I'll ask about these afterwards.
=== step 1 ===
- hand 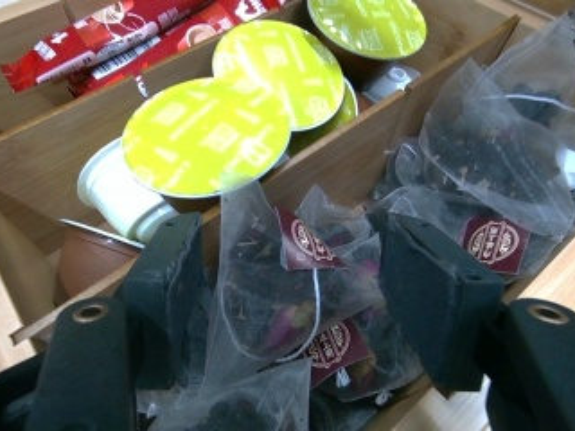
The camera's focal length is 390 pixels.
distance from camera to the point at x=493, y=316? Approx. 2.6 inches
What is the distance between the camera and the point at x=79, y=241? Approx. 5.0 inches
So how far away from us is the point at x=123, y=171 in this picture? Approx. 5.4 inches
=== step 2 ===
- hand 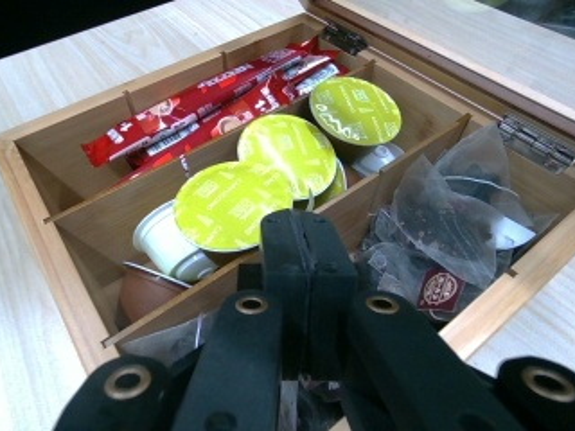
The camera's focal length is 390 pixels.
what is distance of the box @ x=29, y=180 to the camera Approx. 7.2 inches
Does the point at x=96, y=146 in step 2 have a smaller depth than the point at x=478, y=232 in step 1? No
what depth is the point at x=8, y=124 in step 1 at Approx. 7.2 inches
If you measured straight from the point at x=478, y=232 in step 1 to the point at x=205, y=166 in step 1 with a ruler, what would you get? Approx. 3.6 inches
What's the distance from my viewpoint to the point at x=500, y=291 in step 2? Approx. 6.0 inches
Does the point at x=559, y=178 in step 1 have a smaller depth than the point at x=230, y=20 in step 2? Yes
